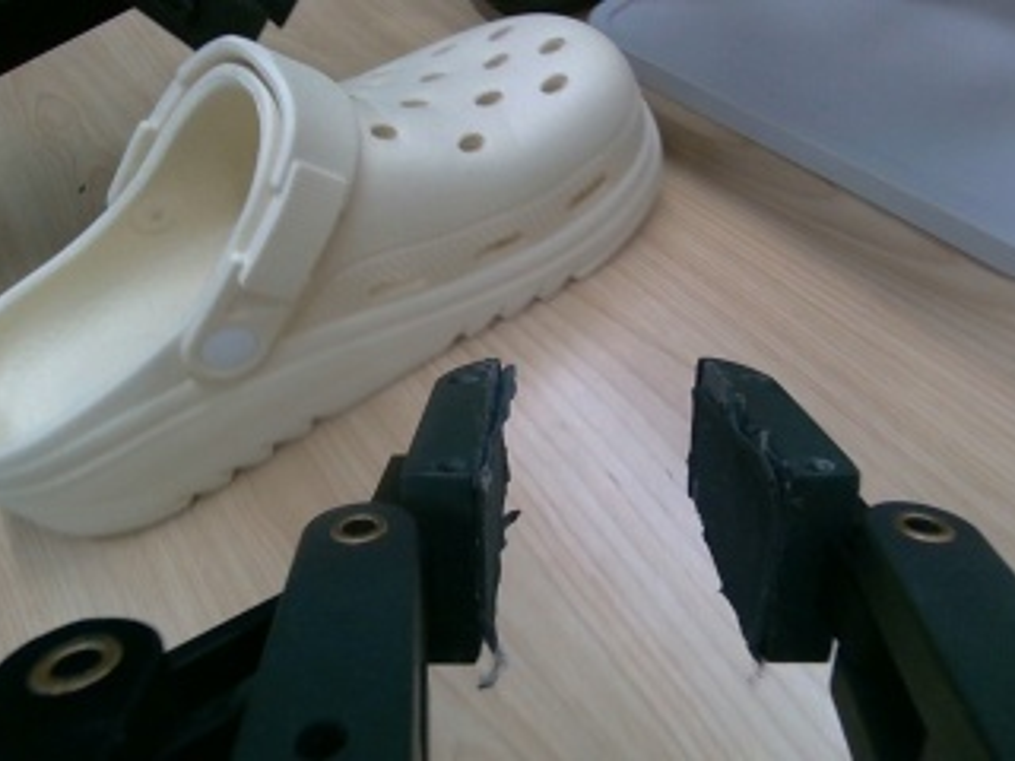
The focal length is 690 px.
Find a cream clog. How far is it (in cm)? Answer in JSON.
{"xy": [340, 217], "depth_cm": 19.3}
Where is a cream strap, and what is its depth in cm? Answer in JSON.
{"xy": [306, 112], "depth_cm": 18.0}
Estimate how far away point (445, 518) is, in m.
0.078
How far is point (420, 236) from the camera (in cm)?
21.1
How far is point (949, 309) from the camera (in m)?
0.229
